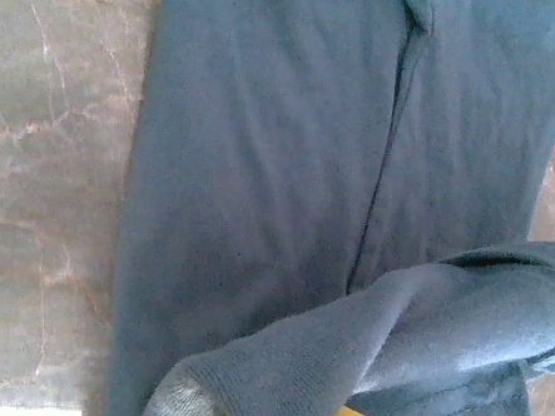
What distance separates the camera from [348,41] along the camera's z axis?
0.696 feet

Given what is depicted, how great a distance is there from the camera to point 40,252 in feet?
0.58

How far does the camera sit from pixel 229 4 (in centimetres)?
18.9

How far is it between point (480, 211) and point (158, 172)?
0.558 feet

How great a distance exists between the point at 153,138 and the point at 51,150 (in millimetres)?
35

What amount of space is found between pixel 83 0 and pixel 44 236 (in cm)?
8.2

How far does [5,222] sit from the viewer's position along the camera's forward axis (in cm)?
16.9

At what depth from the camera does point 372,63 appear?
218 millimetres

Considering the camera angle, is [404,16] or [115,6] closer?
[115,6]

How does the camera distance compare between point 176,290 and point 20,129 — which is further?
point 176,290

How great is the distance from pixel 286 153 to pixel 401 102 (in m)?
0.06

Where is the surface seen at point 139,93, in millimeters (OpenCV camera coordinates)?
(-50, -41, 181)

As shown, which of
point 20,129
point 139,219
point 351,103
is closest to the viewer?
point 20,129

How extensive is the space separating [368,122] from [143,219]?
4.21 inches

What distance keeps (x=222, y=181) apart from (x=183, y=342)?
0.07m

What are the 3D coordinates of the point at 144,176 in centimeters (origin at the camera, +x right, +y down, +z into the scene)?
(-5.0, -1.2, 18.6)

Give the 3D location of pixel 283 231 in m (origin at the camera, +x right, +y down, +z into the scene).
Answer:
(0.003, 0.010, 0.215)

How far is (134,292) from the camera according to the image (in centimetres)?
19.2

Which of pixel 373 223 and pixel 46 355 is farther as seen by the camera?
pixel 373 223

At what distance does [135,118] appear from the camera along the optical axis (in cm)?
18.2

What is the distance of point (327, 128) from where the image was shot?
0.21 meters

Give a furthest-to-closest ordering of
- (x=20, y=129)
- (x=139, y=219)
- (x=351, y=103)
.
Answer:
(x=351, y=103)
(x=139, y=219)
(x=20, y=129)

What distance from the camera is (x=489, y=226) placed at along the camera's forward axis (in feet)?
0.87
